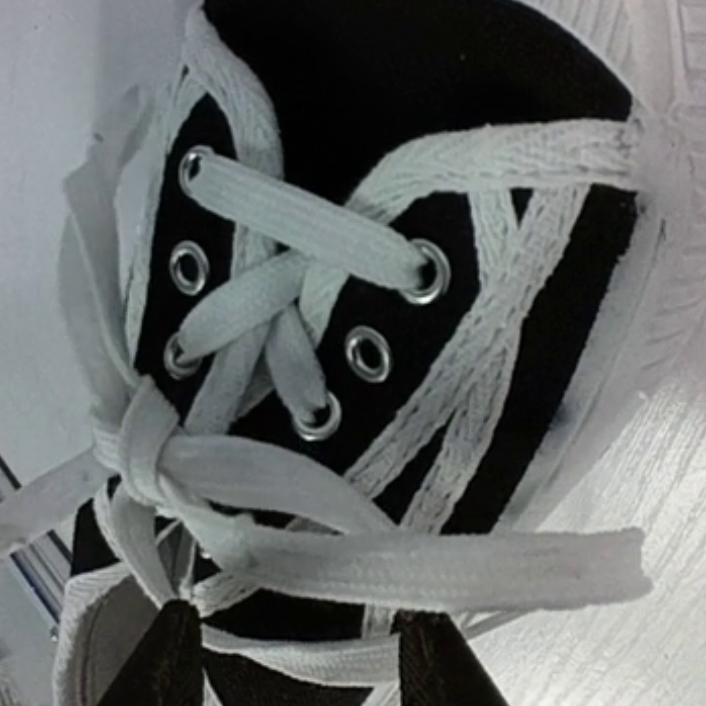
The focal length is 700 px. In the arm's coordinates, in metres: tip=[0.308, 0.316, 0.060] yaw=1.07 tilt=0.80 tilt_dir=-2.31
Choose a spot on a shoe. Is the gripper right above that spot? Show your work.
Shoe: at (395, 255)
Where the gripper would land: (527, 457)
Offset right in the image ≈ -0.001 m
Offset up in the image ≈ 0.052 m
Image right, in the arm's axes = (cos(yaw), sin(yaw)) = (cos(1.07), sin(1.07)) = (0.480, 0.877)
Image up, in the arm's axes = (-sin(yaw), cos(yaw)) = (-0.877, 0.480)
Move = offset right × image right + offset up × image up = -0.001 × (0.480, 0.877) + 0.052 × (-0.877, 0.480) = (-0.046, 0.024) m
New position = tip + move = (0.308, 0.316) + (-0.046, 0.024) = (0.262, 0.340) m
Length of the move = √((-0.046)² + 0.024²) = 0.052 m
Lined up (within 0.02 m)? 0.052 ≥ 0.02, so no
